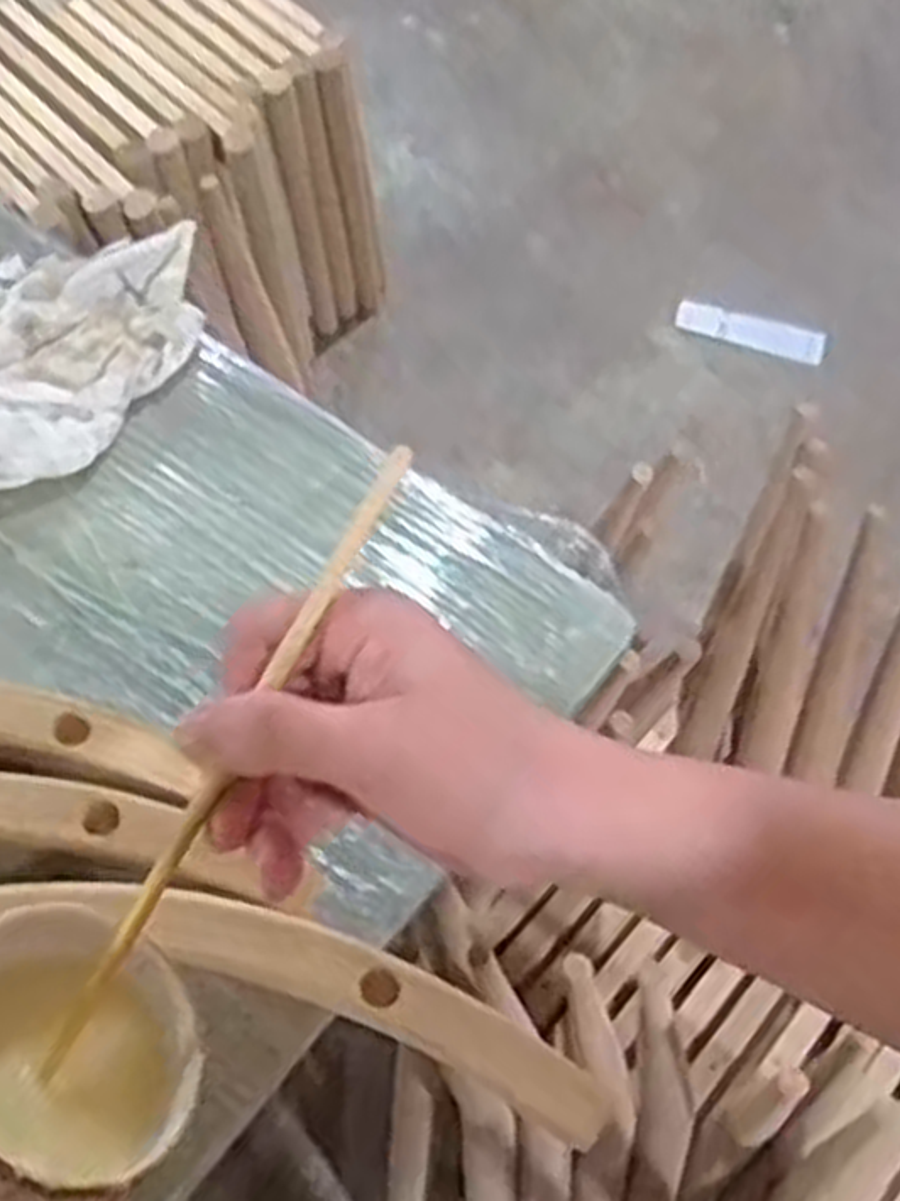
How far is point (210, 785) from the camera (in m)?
0.373
